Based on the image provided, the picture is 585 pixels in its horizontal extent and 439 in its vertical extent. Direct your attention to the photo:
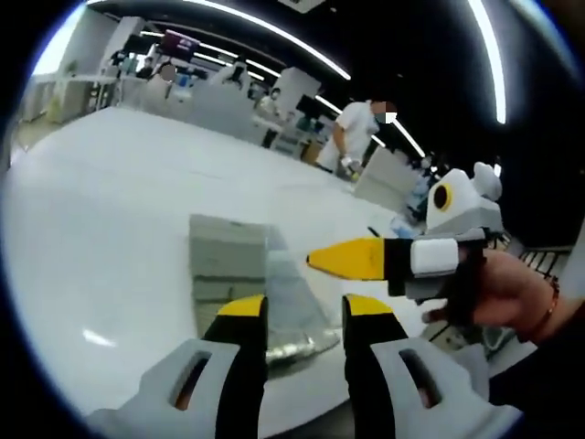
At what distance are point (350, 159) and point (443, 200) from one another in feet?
4.502

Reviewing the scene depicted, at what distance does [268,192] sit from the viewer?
60.8 cm

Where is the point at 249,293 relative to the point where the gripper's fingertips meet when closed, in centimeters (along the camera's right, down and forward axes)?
(-6.8, 6.0, 12.2)

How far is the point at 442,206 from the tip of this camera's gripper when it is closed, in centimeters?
14.8

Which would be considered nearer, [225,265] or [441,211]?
[441,211]

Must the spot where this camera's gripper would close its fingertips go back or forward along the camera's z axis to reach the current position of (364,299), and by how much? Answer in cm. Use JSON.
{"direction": "back", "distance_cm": 3.0}

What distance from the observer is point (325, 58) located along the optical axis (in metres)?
3.058

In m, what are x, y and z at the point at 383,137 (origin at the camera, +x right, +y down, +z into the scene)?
(2.136, -1.956, 4.460)

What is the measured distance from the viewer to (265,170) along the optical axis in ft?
2.552

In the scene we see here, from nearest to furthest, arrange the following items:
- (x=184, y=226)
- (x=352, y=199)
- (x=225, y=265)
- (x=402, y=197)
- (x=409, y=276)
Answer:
1. (x=409, y=276)
2. (x=225, y=265)
3. (x=184, y=226)
4. (x=352, y=199)
5. (x=402, y=197)

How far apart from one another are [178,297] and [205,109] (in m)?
1.156

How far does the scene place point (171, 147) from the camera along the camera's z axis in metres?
0.530

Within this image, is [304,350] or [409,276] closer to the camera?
[409,276]

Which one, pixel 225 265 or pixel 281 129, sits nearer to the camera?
pixel 225 265

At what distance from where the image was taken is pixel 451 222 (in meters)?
0.134

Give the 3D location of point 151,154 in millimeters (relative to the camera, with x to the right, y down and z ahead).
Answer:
(-443, -175, 430)

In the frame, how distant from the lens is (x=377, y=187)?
4.168ft

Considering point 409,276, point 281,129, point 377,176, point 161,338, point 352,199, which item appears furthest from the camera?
point 281,129

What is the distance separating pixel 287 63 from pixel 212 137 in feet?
14.439

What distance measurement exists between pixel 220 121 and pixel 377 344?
1.325m

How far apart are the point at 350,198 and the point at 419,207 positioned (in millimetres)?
1254

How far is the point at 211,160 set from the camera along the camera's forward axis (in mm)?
601

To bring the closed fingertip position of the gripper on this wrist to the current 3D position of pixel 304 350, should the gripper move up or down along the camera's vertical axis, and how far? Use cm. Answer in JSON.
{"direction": "down", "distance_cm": 10.1}

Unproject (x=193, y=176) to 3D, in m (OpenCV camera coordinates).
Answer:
(-0.285, -0.096, 0.454)

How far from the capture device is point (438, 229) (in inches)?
5.95

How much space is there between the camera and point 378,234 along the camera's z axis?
0.761 m

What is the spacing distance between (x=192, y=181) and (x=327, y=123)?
4.432 m
